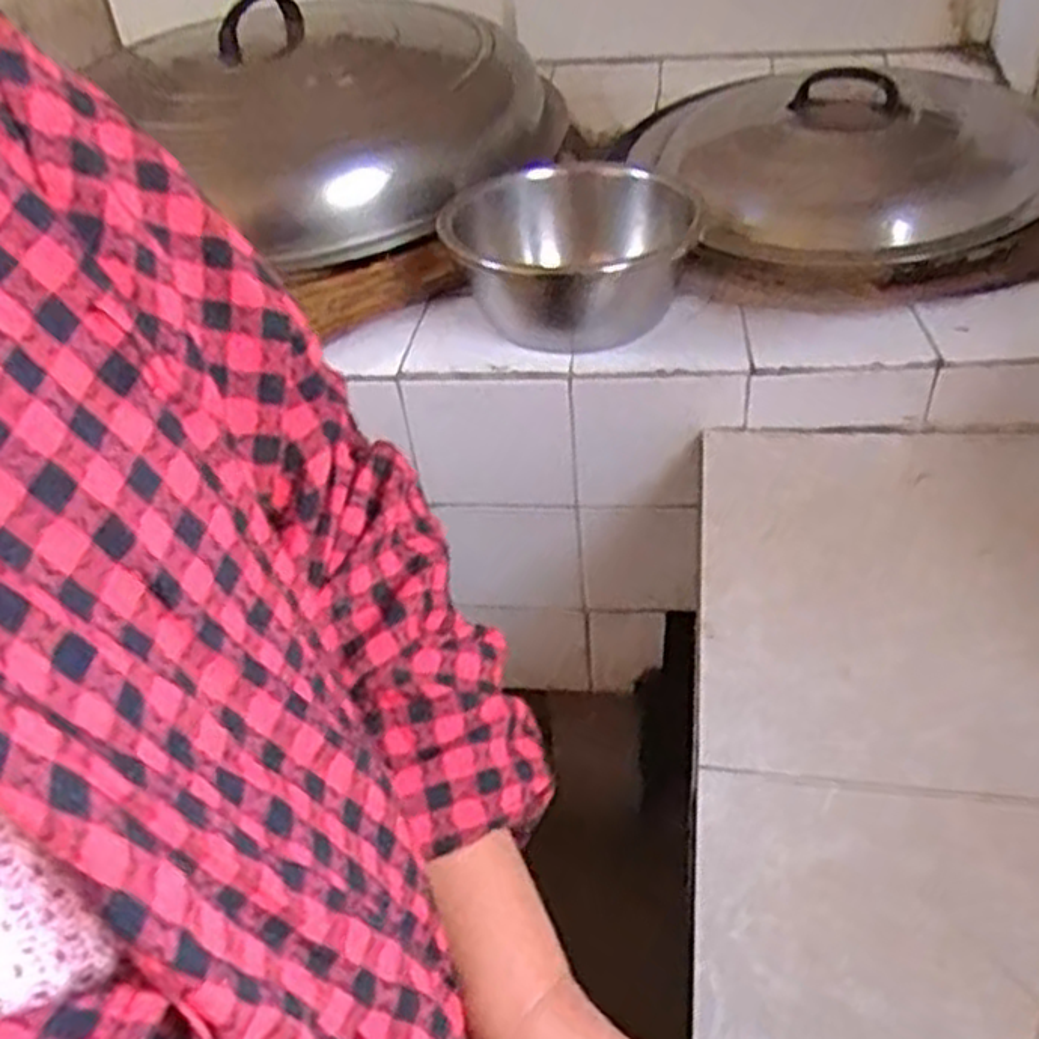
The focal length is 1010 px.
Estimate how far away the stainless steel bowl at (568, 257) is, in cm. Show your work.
Endpoints: (436, 230), (700, 230)
Actual size ≈ 24.2 cm
Apparent size = 700 - 436 = 264 px
Distance from the camera = focal length * actual size / apparent size = 1010 * 24.2 / 264 = 92.6 cm
